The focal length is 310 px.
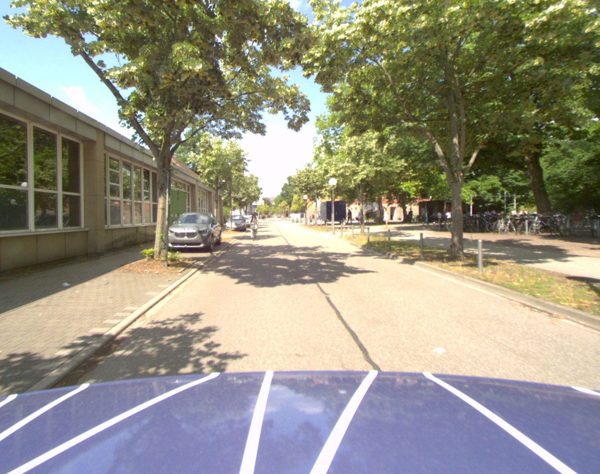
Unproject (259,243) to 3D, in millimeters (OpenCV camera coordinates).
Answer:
(-2499, 356, 17816)

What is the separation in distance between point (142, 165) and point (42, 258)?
323 inches

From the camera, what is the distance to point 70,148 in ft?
32.2

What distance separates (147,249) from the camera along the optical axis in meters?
14.1

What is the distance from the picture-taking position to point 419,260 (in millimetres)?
10679

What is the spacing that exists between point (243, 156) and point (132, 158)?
21.7 feet

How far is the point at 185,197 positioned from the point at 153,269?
1641 cm

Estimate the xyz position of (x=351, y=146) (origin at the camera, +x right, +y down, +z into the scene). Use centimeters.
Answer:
(266, -494, 1672)

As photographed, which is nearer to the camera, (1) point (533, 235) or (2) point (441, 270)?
(2) point (441, 270)

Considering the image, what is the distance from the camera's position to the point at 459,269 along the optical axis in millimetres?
9081

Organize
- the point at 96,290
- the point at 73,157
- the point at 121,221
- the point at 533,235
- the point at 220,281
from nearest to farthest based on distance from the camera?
1. the point at 96,290
2. the point at 220,281
3. the point at 73,157
4. the point at 121,221
5. the point at 533,235

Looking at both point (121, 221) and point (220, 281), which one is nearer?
point (220, 281)

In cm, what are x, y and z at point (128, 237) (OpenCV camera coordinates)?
(-792, 2, 1333)

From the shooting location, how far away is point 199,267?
374 inches

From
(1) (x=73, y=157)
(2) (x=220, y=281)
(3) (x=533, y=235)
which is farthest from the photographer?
(3) (x=533, y=235)

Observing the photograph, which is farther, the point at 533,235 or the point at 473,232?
the point at 473,232

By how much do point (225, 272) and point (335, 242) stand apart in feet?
33.6

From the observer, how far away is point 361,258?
479 inches

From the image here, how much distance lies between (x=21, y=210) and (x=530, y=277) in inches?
514

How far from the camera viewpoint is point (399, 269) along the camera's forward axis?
974 centimetres

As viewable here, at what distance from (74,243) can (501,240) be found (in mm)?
18470

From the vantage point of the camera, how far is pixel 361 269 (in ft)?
31.9

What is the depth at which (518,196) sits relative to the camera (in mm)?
36681
